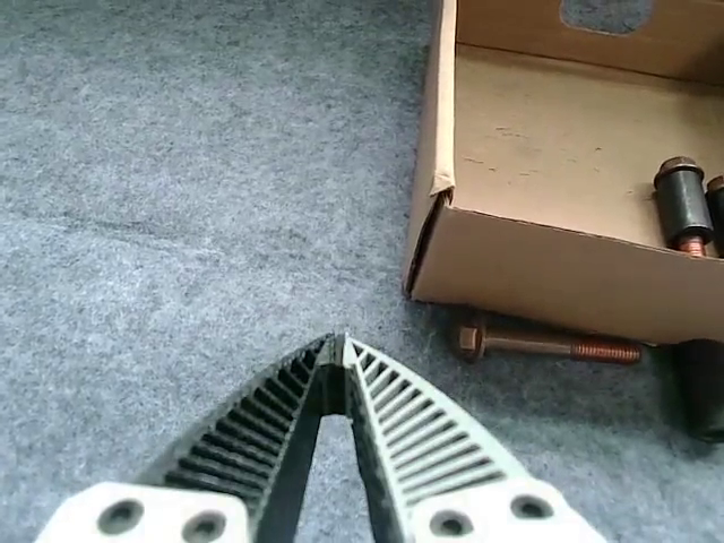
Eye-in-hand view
Of the spot at pixel [714, 54] and the box seen at [542, 260], which is a longer way from the camera? the spot at pixel [714, 54]
What's the depth of the spot at pixel [696, 40] in this frame? 9.8 inches
Answer this for the image: the spot at pixel [629, 489] closer to the camera than the spot at pixel [160, 89]? yes
camera to the bolt seen at [542, 344] distance pls 6.9 inches
Estimate how far from the lens the spot at pixel [442, 158] is. 5.7 inches
Estimate depth: the spot at pixel [522, 87]. 10.0 inches
Looking at this photo, what's the depth of the spot at pixel [587, 186]? 8.9 inches
Report the point-to-point distance between the box seen at [542, 260] and the spot at pixel [442, 158]. 1.7 inches
